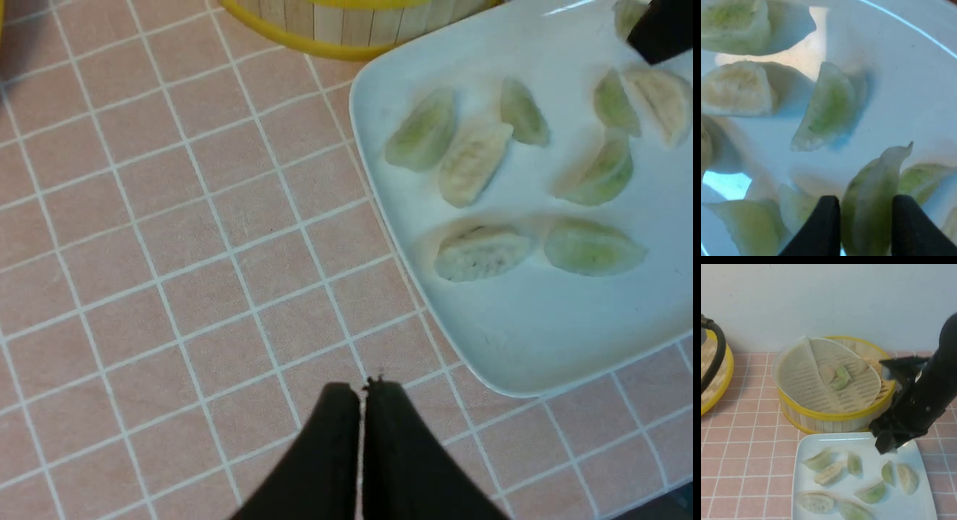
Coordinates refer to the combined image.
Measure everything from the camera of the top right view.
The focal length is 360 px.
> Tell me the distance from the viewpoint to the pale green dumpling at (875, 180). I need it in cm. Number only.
11.5
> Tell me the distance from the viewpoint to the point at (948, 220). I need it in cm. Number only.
17.7
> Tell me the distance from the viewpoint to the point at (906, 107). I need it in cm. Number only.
18.3
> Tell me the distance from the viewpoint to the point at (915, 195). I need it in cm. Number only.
17.4
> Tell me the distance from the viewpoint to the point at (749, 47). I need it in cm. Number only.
20.3
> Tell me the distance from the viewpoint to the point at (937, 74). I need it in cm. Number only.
17.4
